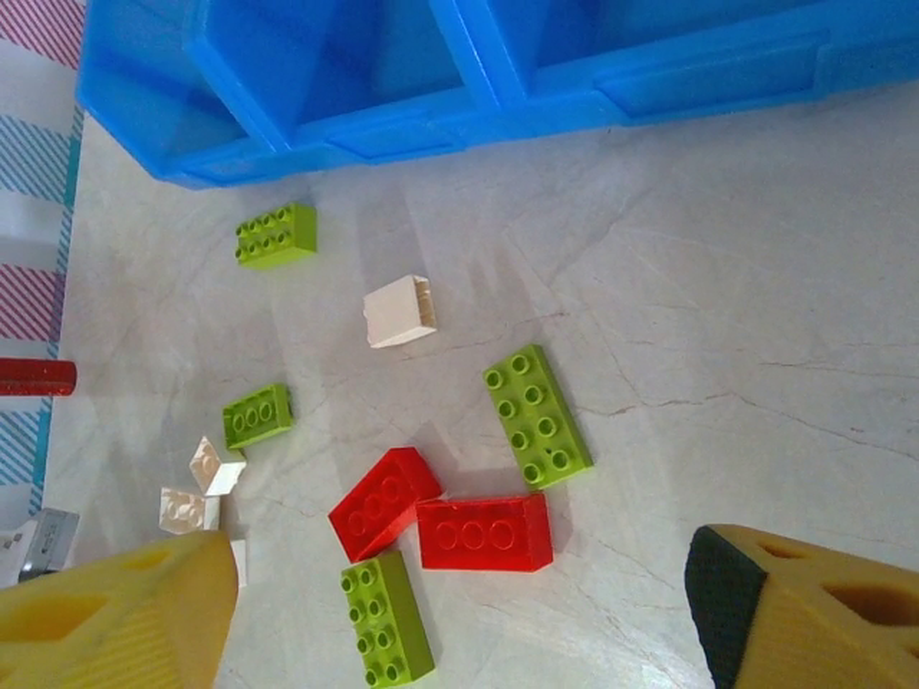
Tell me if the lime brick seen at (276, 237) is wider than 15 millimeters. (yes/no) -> Yes.
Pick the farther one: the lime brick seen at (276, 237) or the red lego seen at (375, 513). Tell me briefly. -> That's the lime brick.
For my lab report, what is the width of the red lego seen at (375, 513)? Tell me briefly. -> roughly 36 millimeters
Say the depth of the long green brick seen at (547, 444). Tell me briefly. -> I'd say 259 millimeters.
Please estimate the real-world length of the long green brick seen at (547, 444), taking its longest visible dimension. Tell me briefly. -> close to 62 millimeters
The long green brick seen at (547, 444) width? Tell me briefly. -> It measures about 33 millimeters.
